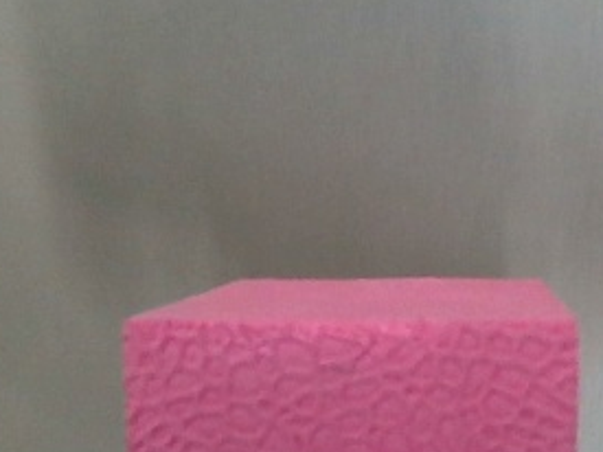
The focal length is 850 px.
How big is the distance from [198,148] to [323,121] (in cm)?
3.3

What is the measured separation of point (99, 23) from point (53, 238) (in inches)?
2.23

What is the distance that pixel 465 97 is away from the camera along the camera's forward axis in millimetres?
206

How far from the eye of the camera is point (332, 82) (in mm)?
213

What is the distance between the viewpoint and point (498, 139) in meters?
0.204

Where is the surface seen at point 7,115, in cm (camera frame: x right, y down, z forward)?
(-7.5, -2.9, 23.4)

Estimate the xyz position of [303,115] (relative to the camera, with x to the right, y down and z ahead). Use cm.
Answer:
(0.1, -2.8, 21.5)

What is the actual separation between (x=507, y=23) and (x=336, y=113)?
0.047 meters

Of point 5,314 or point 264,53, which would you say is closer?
point 264,53

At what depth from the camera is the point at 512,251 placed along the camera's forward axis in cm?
20.5

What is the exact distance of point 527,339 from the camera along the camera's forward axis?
0.321 ft

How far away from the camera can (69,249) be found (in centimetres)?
23.2

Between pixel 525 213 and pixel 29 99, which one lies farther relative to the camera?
pixel 29 99

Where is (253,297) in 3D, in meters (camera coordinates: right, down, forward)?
(-0.007, 0.011, 0.138)

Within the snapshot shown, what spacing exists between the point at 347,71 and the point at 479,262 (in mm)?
57

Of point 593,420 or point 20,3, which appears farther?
point 20,3

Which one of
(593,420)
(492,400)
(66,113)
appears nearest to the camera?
(492,400)

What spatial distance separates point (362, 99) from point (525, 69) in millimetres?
41

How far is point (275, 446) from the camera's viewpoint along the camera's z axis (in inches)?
4.14

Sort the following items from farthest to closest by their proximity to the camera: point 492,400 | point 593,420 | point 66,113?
1. point 66,113
2. point 593,420
3. point 492,400

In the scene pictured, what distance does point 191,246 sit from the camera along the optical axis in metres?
0.224

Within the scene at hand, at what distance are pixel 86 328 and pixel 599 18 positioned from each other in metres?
0.152

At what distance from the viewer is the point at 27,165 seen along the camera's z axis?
23.3 centimetres
